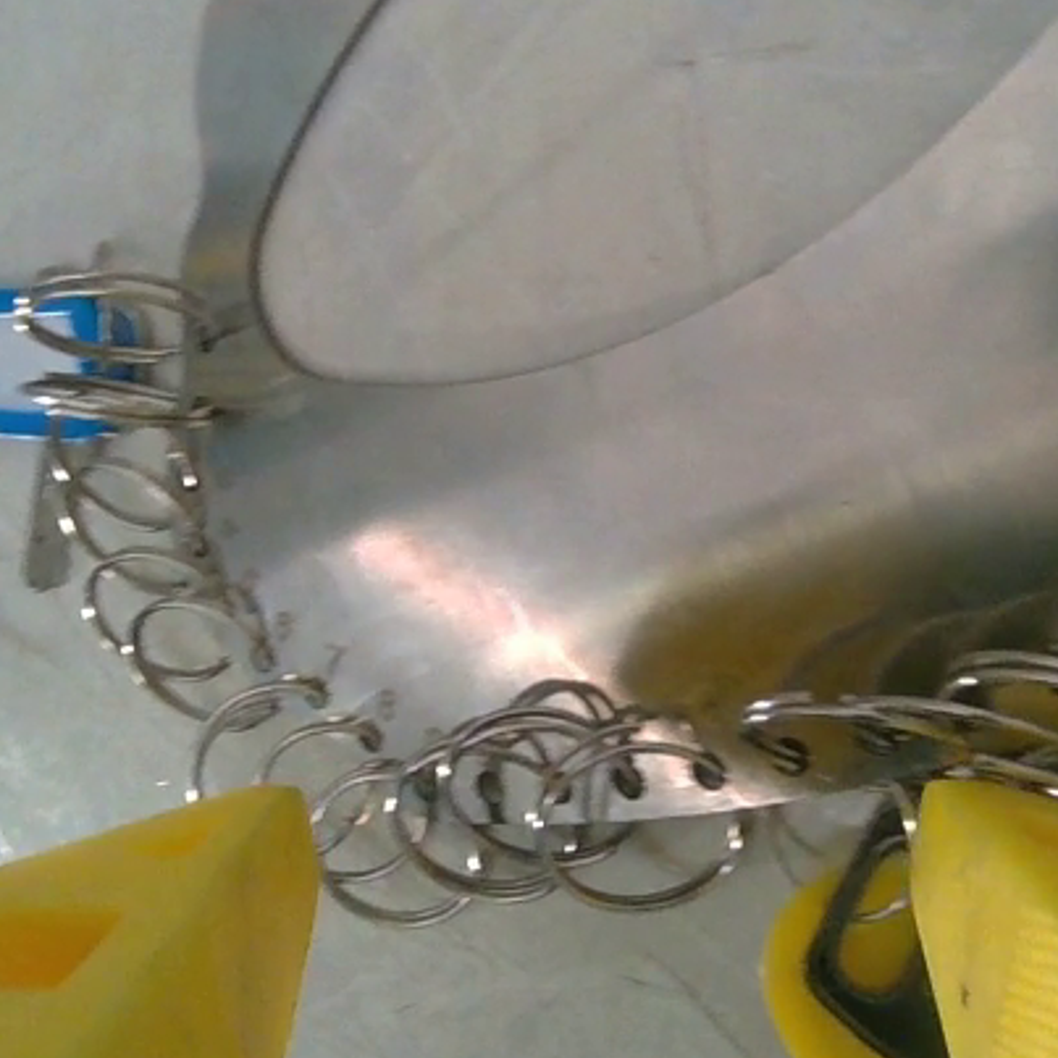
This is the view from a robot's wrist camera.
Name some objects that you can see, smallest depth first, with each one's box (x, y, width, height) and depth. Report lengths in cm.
metal key ring: [530, 740, 221, 171], 12.2 cm
metal key ring: [441, 706, 197, 158], 12.3 cm
metal key ring: [389, 751, 168, 152], 12.6 cm
metal key ring: [323, 874, 150, 55], 13.5 cm
metal key ring: [257, 714, 126, 68], 13.5 cm
metal key ring: [310, 756, 100, 126], 13.5 cm
metal key ring: [184, 672, 144, 131], 13.8 cm
metal key ring: [13, 270, 202, 95], 14.2 cm
metal key ring: [126, 591, 150, 92], 14.4 cm
metal key ring: [50, 428, 152, 105], 14.4 cm
metal key ring: [63, 459, 147, 132], 14.5 cm
metal key ring: [81, 546, 137, 110], 14.6 cm
metal key ring: [21, 373, 197, 55], 14.6 cm

